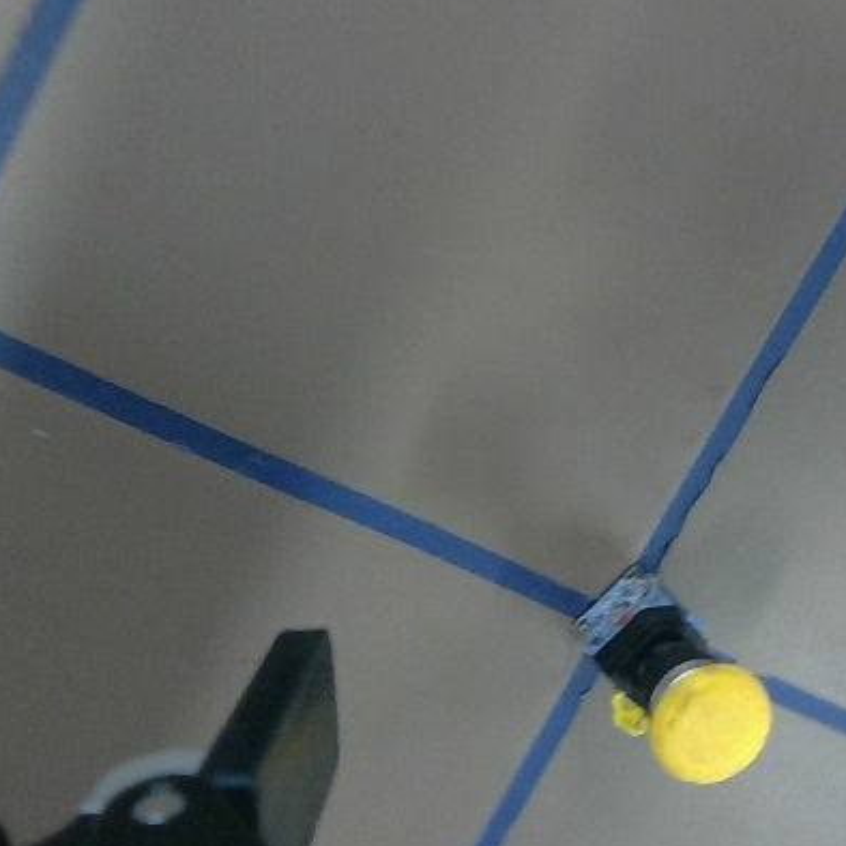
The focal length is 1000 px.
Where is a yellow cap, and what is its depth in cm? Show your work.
Location: (711, 718)
Edges: (653, 723), (771, 723)
Size in pixels = 771 − 653 = 118 px
Physical size ≈ 4.0 cm
Depth = focal length × physical size / size in pixels = 1000 × 4.0 / 118 = 33.9 cm
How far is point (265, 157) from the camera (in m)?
0.313
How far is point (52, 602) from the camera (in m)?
0.326
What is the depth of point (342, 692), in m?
0.359
